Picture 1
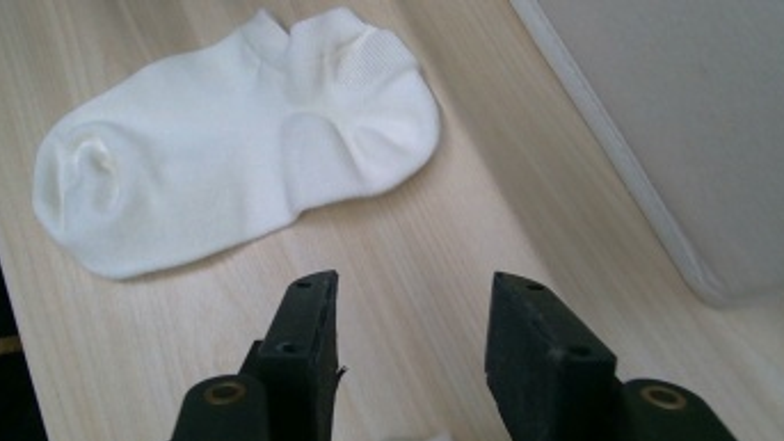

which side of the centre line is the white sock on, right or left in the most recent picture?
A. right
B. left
B. left
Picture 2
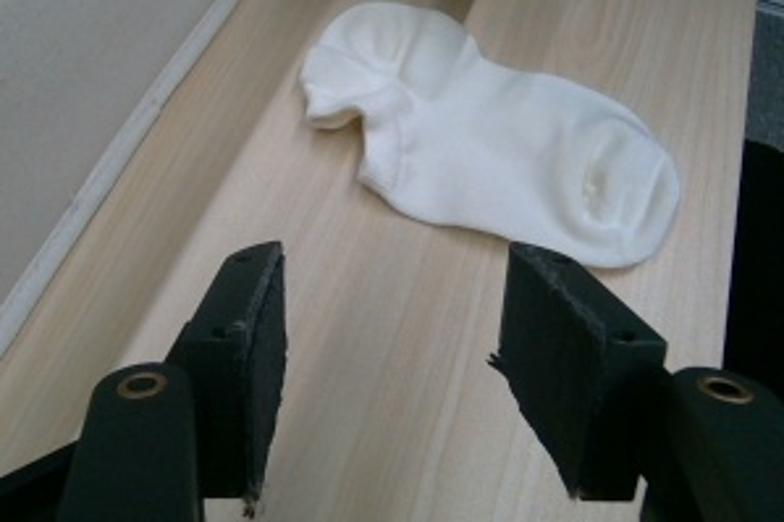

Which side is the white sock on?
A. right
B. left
A. right
